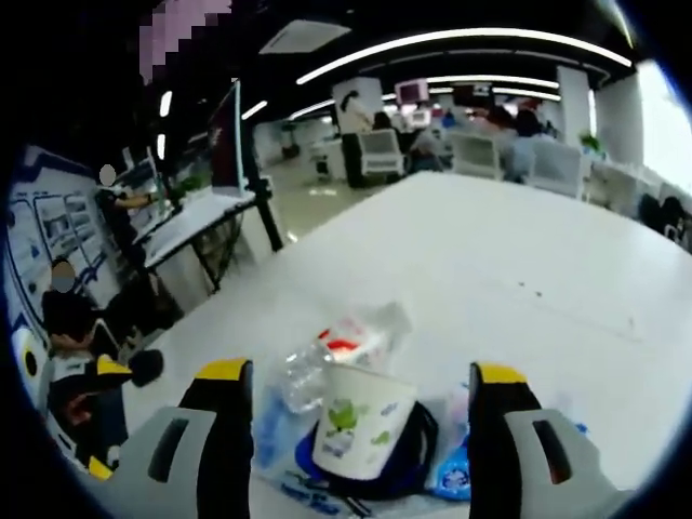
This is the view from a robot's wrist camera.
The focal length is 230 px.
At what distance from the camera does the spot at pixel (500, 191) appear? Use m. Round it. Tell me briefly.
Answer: Approximately 0.6m.
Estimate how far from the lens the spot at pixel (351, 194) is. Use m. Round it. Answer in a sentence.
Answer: It's roughly 3.3m from the lens.
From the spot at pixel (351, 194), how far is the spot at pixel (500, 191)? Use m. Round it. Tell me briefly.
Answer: Best guess: 2.9m.
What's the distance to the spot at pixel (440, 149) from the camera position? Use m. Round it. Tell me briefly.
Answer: 2.3m from the camera.
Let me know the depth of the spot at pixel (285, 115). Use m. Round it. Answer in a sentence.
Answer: I'd say 4.6m.
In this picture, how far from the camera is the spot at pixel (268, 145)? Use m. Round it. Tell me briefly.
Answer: Estimated at 4.6m.
